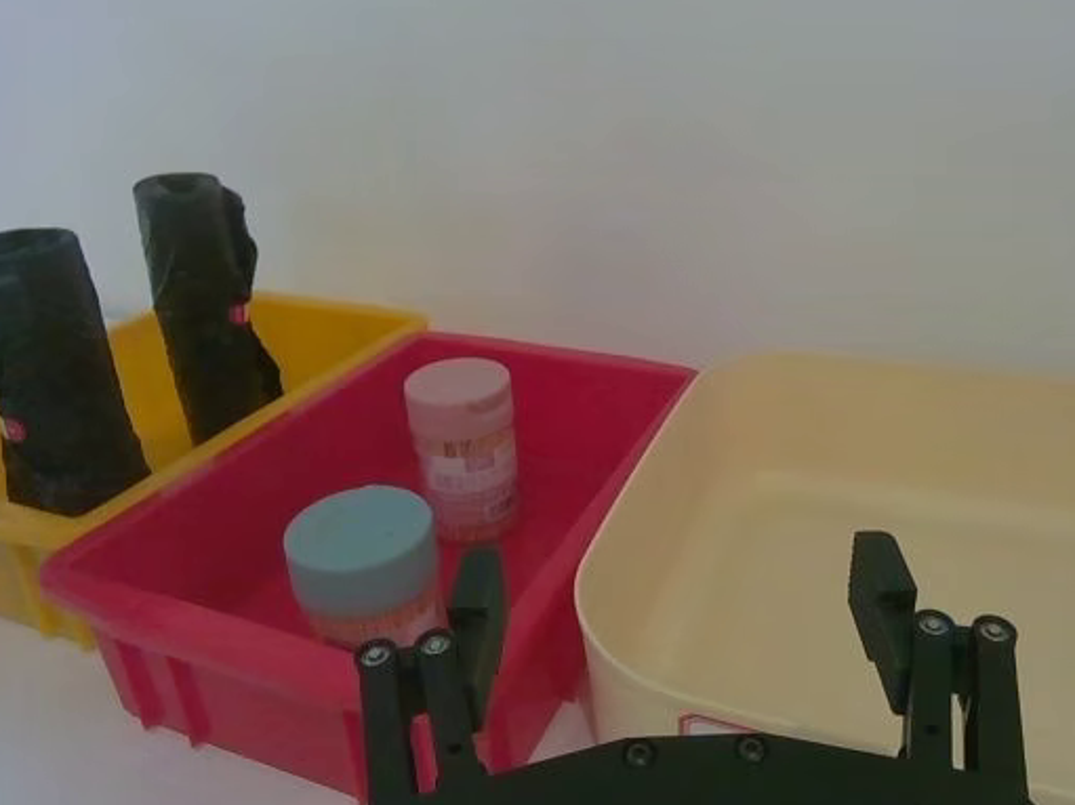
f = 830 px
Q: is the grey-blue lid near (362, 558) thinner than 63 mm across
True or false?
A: true
